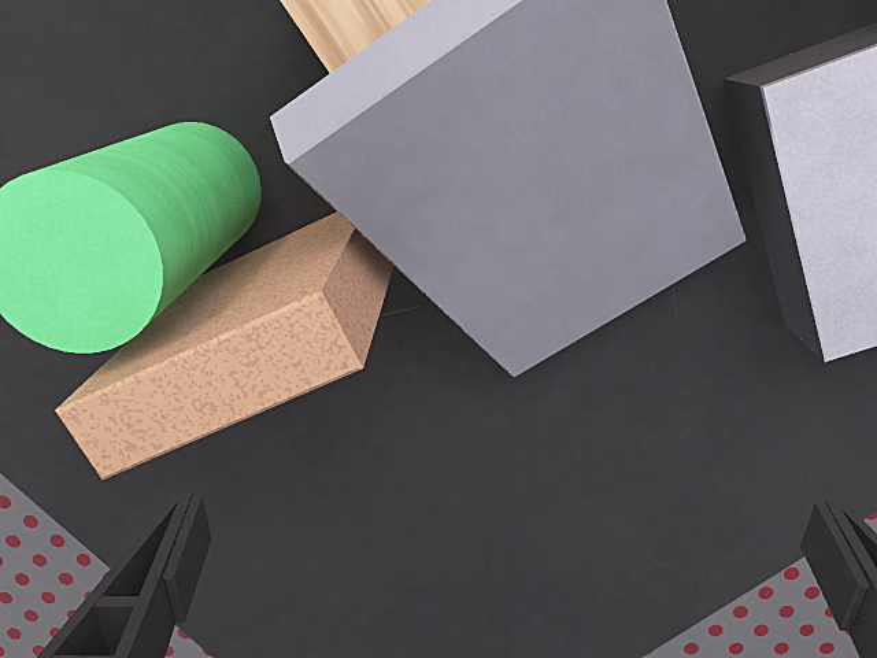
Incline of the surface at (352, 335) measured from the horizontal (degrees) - 89 deg
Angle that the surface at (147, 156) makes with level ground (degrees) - 90 deg
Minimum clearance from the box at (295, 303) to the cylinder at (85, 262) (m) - 0.005 meters
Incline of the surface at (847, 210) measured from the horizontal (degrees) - 0 deg
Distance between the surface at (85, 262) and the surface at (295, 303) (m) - 0.043 meters
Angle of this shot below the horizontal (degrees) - 70 deg
